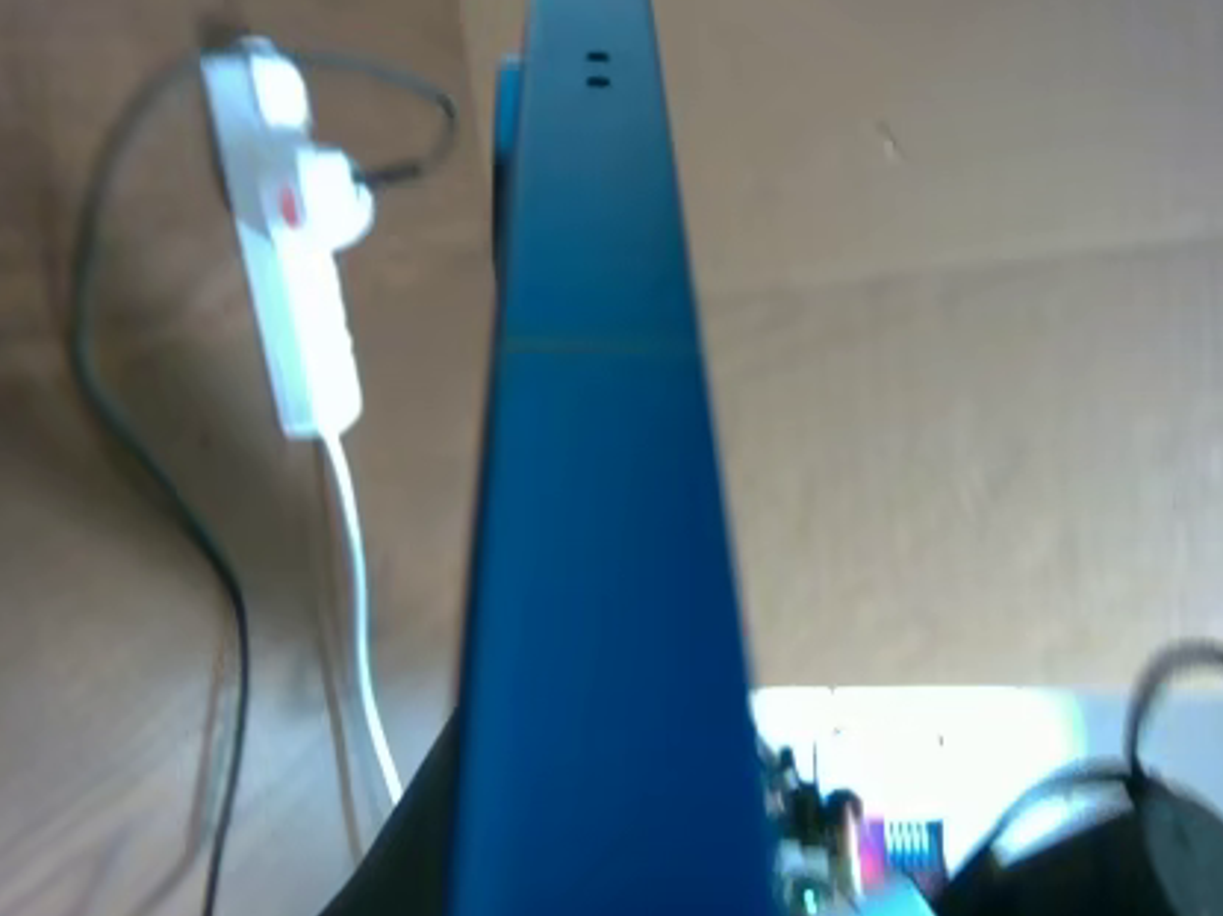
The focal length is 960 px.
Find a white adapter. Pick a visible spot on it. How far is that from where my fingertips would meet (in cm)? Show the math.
Where the fingertips would meet: pixel (551, 750), depth ≈ 9.5 cm
White adapter: pixel (296, 192), depth ≈ 47.0 cm
Forward = object depth - fingertip depth = 47.0 - 9.5 = 37.5 cm
Right of the fingertips ≈ -12.9 cm
Down from the fingertips ≈ -14.1 cm
Distance = √(forward² + right² + down²) = √(37.5² + (-12.9)² + (-14.1)²) = 42.1 cm
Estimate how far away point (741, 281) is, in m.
0.849
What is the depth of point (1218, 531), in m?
0.788
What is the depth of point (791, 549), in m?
0.892
